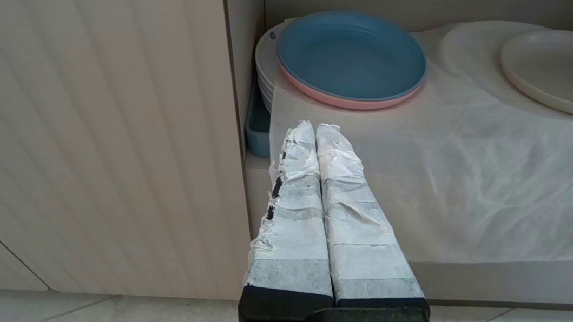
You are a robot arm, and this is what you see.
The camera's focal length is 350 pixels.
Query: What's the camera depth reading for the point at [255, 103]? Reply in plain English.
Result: Depth: 440 millimetres.
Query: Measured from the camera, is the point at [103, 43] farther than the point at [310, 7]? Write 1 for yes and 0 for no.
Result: 0
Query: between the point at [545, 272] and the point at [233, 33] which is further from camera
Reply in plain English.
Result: The farther one is the point at [545, 272].
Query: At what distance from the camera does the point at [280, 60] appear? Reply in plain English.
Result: Looks like 423 millimetres.
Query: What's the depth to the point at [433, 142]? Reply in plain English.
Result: Roughly 398 millimetres from the viewpoint.
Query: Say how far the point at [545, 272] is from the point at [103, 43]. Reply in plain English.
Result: roughly 704 millimetres
